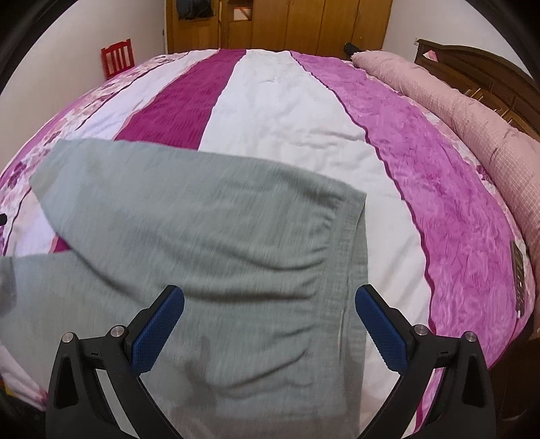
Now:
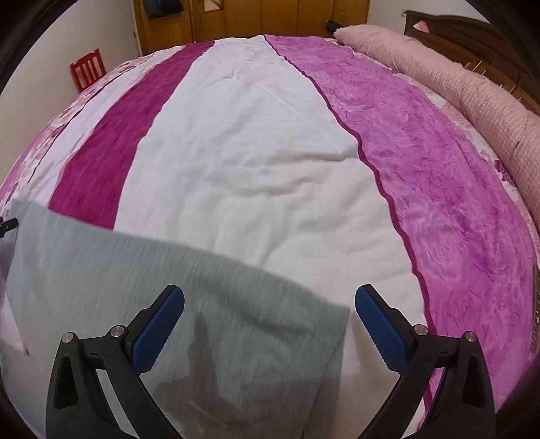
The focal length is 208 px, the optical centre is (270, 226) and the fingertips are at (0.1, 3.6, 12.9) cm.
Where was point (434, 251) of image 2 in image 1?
[416, 194]
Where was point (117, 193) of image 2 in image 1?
[198, 133]
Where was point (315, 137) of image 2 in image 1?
[338, 125]
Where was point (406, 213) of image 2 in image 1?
[396, 171]
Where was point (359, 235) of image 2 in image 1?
[366, 175]
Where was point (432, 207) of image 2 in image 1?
[415, 174]
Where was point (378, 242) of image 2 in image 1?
[378, 180]
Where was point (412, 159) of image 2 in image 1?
[402, 147]
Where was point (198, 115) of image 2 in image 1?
[256, 100]
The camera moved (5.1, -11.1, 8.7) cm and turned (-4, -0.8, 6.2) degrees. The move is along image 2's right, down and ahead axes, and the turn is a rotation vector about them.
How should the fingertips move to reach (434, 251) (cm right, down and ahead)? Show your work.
Match in image 1: (416, 194)
Lens distortion: too large to triangulate
Depth by eye: about 15.3 cm
Right of the camera: about 15.8 cm
Down from the camera: about 2.4 cm
From the fingertips = (right, down, depth) - fingertips = (15.8, 2.4, 15.3) - (0.1, 3.6, 12.9) = (15.7, -1.2, 2.4) cm
Between the fingers? no
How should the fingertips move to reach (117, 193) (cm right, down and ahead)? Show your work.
Match in image 1: (198, 133)
Lens distortion: too large to triangulate
Depth by eye: about 18.7 cm
Right of the camera: about -17.4 cm
Down from the camera: about -3.7 cm
From the fingertips = (right, down, depth) - fingertips = (-17.4, -3.7, 18.7) - (0.1, 3.6, 12.9) = (-17.5, -7.3, 5.8) cm
Between the fingers? no
